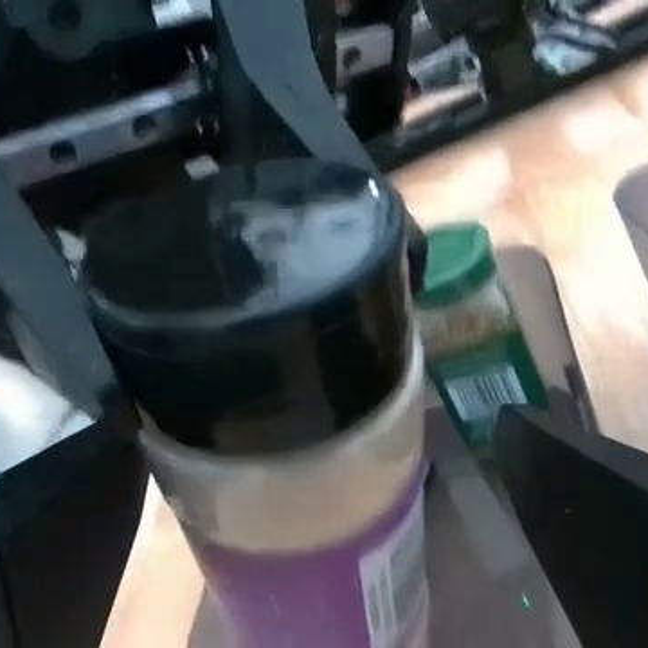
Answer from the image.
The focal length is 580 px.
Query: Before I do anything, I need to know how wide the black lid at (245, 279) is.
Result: 3.8 cm
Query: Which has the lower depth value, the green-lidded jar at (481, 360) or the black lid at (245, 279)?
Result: The black lid
